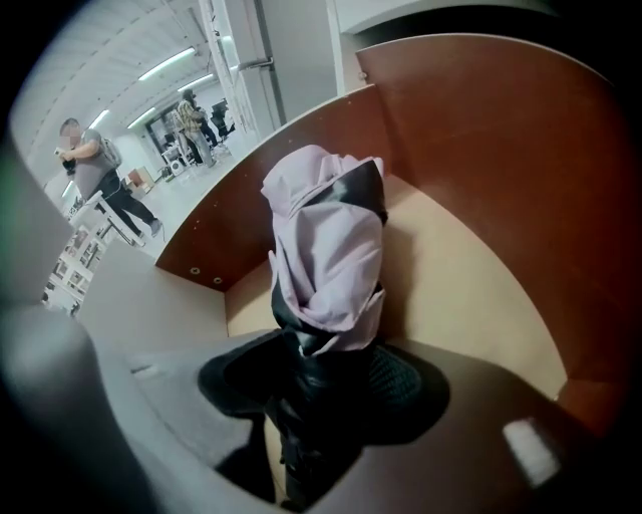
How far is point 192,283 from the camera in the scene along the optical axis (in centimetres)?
14.7

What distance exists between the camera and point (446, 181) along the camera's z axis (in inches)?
3.84

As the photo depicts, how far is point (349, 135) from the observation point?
106mm

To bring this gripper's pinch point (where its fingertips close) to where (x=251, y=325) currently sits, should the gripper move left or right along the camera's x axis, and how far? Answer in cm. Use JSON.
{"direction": "left", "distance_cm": 7.0}

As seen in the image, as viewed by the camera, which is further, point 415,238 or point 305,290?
point 415,238

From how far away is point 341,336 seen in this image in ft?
0.208

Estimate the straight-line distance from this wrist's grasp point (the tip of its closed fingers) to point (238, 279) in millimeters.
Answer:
126

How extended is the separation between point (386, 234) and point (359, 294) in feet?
0.290

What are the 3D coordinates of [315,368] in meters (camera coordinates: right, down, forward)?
(-0.004, 0.058, 0.068)

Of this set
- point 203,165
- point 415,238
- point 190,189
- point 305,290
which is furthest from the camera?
point 203,165

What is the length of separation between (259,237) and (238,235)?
21 mm

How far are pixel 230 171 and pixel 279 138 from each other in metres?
0.043

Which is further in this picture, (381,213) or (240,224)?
(240,224)

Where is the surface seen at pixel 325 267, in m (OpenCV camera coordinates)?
(0.001, 0.004, 0.063)

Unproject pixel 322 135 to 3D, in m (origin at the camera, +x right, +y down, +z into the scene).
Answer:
(-0.001, -0.095, 0.100)

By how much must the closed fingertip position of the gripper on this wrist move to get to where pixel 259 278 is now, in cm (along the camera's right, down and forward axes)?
(-6.6, -2.8, 5.9)

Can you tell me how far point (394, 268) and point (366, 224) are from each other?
6.7 cm

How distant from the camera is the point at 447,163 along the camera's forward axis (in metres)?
0.085

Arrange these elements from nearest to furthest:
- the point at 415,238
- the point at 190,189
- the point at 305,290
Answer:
the point at 305,290, the point at 415,238, the point at 190,189

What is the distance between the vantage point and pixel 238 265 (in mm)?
162

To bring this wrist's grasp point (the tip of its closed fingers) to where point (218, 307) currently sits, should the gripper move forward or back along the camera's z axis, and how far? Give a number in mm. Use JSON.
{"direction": "forward", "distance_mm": 58}

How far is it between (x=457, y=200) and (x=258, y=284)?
21.1cm

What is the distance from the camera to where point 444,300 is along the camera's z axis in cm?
9.1

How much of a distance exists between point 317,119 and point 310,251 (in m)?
0.101

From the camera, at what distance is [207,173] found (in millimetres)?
2043

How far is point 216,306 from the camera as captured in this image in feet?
0.532
